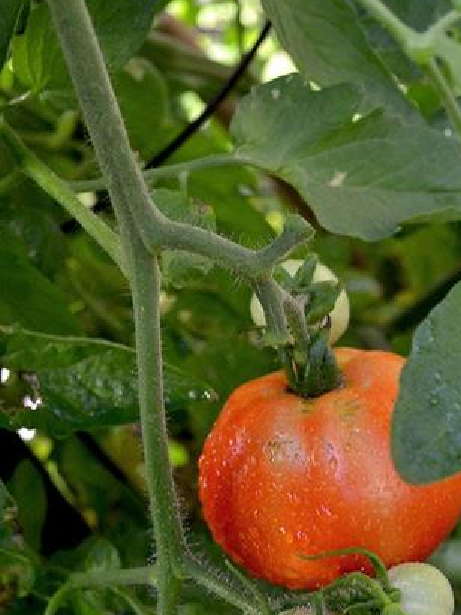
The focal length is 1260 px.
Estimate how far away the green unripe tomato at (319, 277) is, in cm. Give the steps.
Opposite edges: (250, 302), (349, 302)
Real size ≈ 4.2 cm
Size in pixels = 349 - 250 = 99 px
Distance = focal length × real size / size in pixels = 1260 × 4.2 / 99 = 53.5 cm
